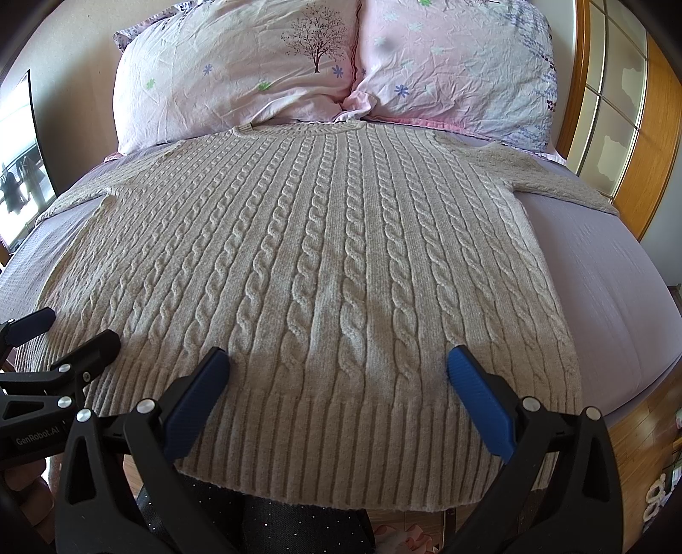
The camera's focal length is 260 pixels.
The spot at (374, 355) sits 9.7 cm from the camera.
The spot at (496, 213) sits 17.2 cm from the camera.
The spot at (253, 423) sits 7.7 cm from the camera.
The spot at (361, 403) sits 8.4 cm from the camera.
The spot at (479, 482) sits 6.0 cm from the camera.
The spot at (128, 341) sits 9.4 cm from the camera.
The spot at (253, 423) lies at a distance from the spot at (479, 482) of about 8.1 cm.
